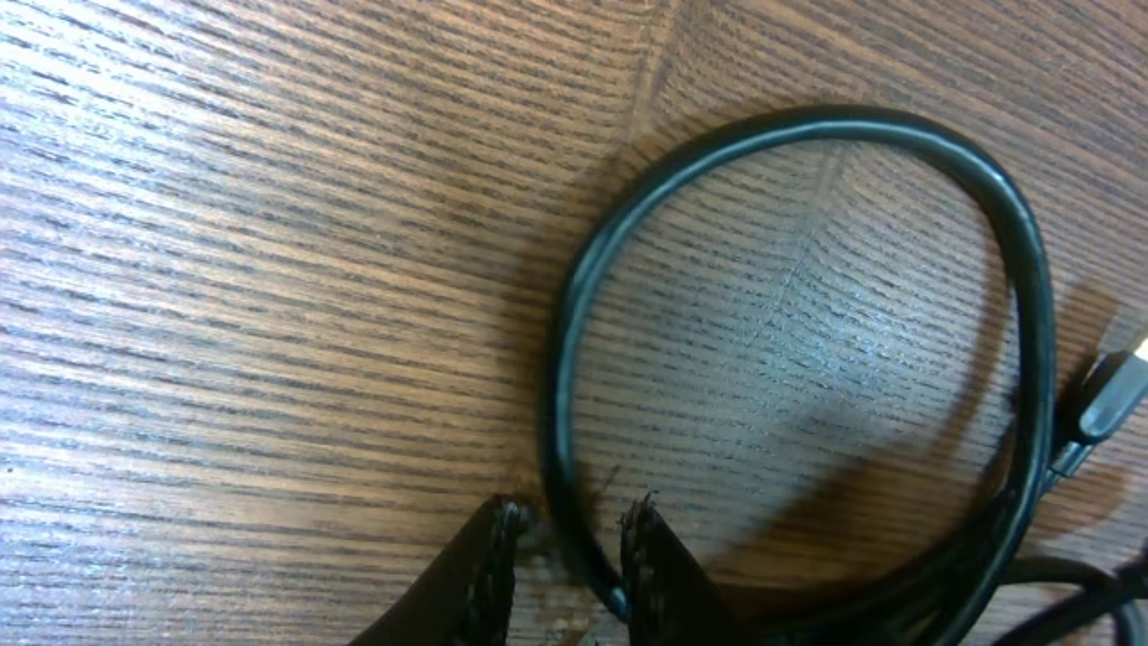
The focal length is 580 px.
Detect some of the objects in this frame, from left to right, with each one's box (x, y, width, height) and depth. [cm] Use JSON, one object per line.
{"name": "black cable", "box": [540, 106, 515, 538], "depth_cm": 12.8}
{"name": "black USB connector", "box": [1046, 339, 102, 151], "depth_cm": 12.4}

